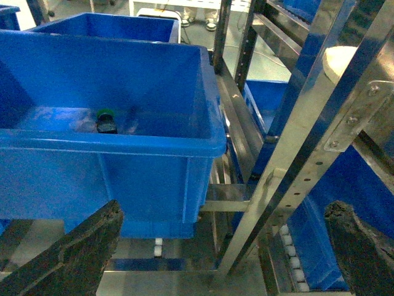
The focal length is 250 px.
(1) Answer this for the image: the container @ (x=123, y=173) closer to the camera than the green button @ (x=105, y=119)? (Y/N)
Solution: Y
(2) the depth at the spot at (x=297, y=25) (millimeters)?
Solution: I'd estimate 642 millimeters.
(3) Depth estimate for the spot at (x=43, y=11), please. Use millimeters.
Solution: Close to 843 millimeters.
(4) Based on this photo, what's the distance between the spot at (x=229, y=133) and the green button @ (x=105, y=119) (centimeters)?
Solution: That's roughly 30.8 centimeters.
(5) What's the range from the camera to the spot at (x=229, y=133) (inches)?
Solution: Close to 25.9 inches.
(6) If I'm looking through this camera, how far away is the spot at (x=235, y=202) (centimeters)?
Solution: Around 45.2 centimeters.
